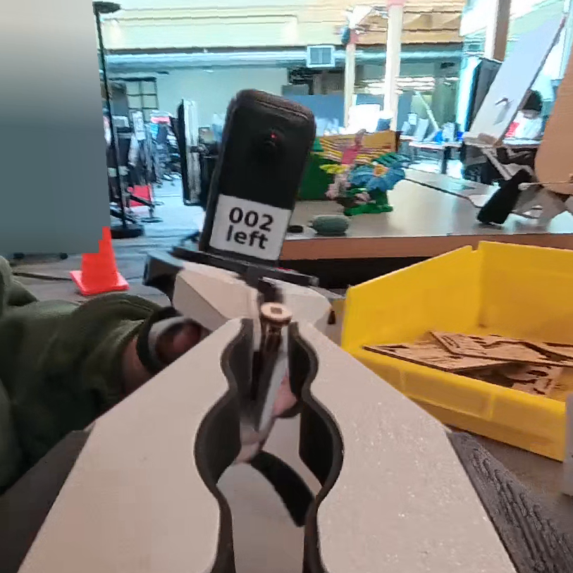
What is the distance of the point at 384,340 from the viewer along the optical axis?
560 mm

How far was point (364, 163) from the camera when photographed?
110.9 centimetres

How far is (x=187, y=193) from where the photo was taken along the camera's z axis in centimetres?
256.4

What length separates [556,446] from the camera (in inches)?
16.04

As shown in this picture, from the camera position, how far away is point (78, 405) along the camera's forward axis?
0.315 metres

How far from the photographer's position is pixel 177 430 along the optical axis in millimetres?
93

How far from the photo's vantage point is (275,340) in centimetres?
14.9

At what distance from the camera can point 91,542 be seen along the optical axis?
0.071 metres
